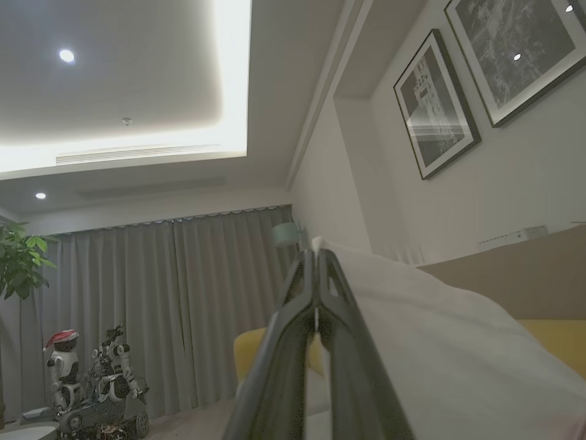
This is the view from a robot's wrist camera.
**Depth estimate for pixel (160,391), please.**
approximately 9.9 feet

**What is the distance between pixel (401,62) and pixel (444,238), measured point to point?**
approximately 3.4 feet

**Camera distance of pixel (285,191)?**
approximately 12.8 feet

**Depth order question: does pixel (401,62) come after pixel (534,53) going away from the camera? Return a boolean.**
true

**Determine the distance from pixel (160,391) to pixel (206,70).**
approximately 9.9 feet

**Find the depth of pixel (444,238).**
approximately 5.0 feet

